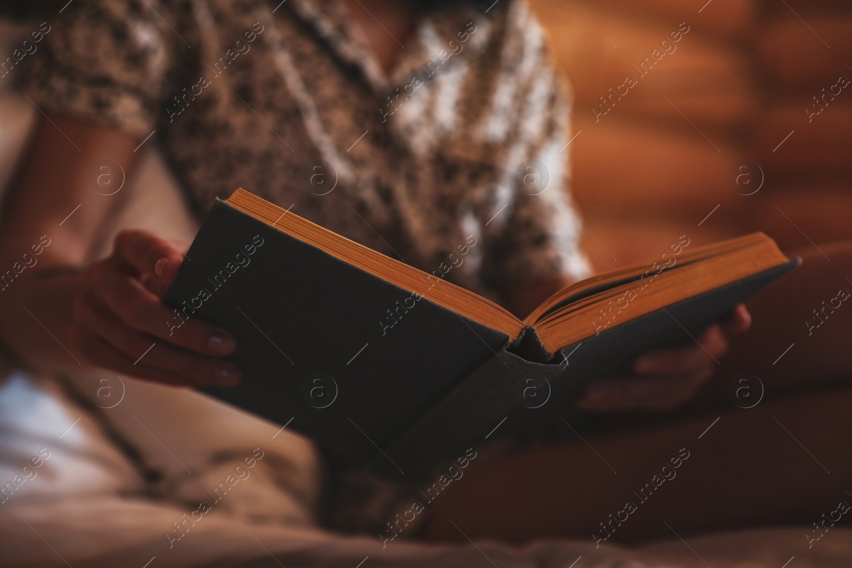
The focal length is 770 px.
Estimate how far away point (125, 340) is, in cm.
34.5
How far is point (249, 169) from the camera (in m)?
0.511
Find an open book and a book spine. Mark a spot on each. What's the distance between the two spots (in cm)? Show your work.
Open book: pixel (429, 334), depth ≈ 29.5 cm
Book spine: pixel (466, 414), depth ≈ 34.1 cm
Gap in the image plane ≈ 4.2 cm
Depth gap = 34.1 - 29.5 = 4.6 cm
Total distance = sqrt(gap in the image plane^2 + depth gap^2) = sqrt(4.2^2 + 4.6^2) = 6.2 cm
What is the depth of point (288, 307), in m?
0.303
